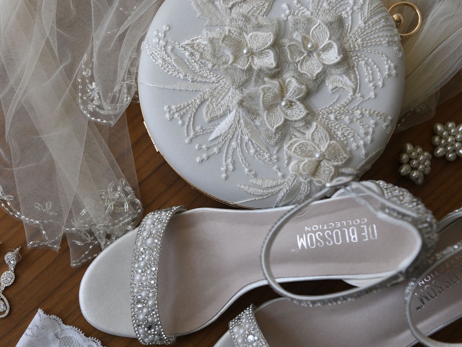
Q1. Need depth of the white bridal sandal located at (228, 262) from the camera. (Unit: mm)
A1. 500 millimeters

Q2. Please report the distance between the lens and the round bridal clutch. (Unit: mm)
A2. 471 millimeters

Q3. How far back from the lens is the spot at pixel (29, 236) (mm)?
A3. 499 millimeters

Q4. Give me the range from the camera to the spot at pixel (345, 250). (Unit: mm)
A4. 484 millimeters

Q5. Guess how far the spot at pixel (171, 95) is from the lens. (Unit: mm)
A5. 474 millimeters

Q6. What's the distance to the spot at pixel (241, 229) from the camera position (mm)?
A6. 498 millimeters

